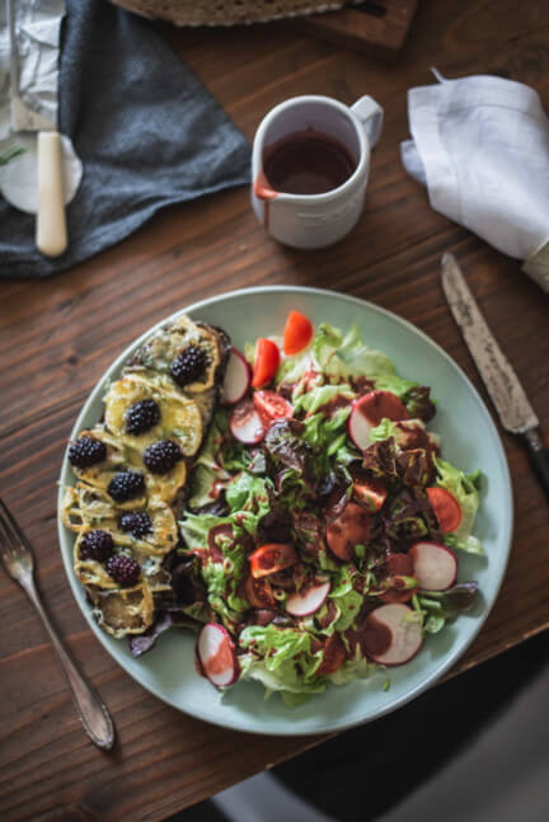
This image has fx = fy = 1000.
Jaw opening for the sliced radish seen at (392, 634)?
4 cm
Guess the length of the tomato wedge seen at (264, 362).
3 cm
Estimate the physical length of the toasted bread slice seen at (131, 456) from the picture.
19 cm
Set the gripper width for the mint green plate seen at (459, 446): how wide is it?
27 cm
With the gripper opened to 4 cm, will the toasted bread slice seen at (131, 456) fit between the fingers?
no
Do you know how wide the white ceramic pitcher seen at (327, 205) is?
7 cm
